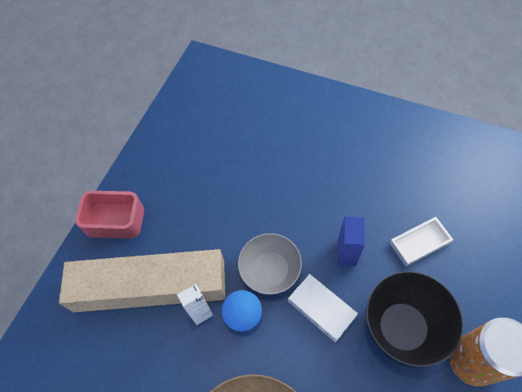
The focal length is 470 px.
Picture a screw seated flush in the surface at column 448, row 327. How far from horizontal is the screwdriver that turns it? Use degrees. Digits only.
26
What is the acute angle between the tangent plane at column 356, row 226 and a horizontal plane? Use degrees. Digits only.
0
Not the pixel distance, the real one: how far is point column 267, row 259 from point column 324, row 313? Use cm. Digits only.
11.9
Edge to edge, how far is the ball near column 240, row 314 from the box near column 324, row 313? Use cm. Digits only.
4.1
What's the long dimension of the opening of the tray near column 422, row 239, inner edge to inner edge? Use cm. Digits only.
7.6
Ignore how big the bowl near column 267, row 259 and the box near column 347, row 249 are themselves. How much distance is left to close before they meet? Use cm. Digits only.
5.6
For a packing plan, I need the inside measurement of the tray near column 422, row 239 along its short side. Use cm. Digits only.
3.7
